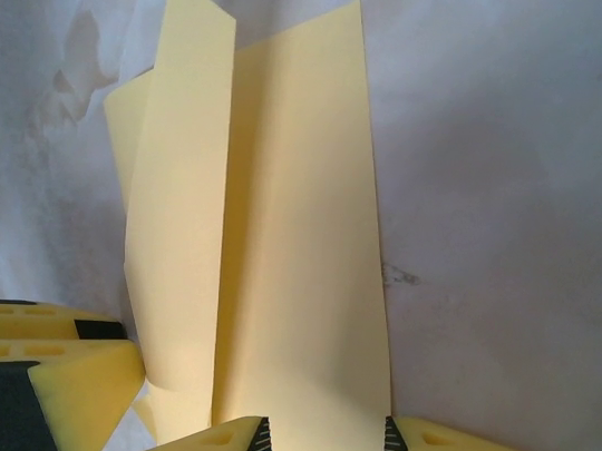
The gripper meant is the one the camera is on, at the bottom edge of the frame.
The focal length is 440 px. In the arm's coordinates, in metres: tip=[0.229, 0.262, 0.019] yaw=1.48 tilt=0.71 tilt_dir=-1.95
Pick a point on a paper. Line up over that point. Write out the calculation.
Paper: pixel (301, 334)
Where the gripper would land: (355, 417)
Error right in the picture: about -0.017 m
Error up in the picture: about 0.017 m
Picture right, in the arm's axes = (cos(yaw), sin(yaw)) = (cos(1.48), sin(1.48)) = (0.091, 0.996)
Picture up, in the arm's axes = (-sin(yaw), cos(yaw)) = (-0.996, 0.091)
Move = error right * picture right + error up * picture up = -0.017 * (0.091, 0.996) + 0.017 * (-0.996, 0.091) = (-0.018, -0.015) m
New position = tip + move = (0.229, 0.262) + (-0.018, -0.015) = (0.211, 0.247) m
Length of the move = sqrt((-0.018)^2 + (-0.015)^2) = 0.023 m
Lined up to begin with (within 0.02 m)? 0.023 >= 0.02, so no
